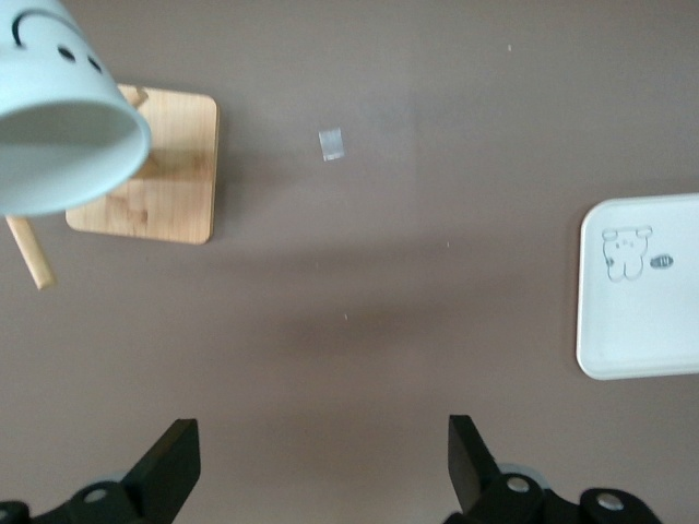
Input: Between pixel <200, 141> and the cup at <60, 131>, which is further from where the shot was taken? Tell me briefly.
Output: Probably pixel <200, 141>.
Input: distance from camera to the tray at <644, 306> in mm? Tell me briefly.
Output: That's 511 mm.
Input: What's the camera's distance to the small tape scrap at <331, 144> in mm? Tell me briefly.
Output: Somewhere near 472 mm.
Input: the depth at pixel <501, 70> in mm? Tell me briefly.
Output: 460 mm from the camera.
Input: How far does the camera sit from pixel <496, 445> in mm? Tell me briefly.
Output: Close to 543 mm.
Input: Distance between the cup at <60, 131> and the tray at <644, 306> please
I need it in mm. Tell me briefly.
Output: Estimated: 604 mm.
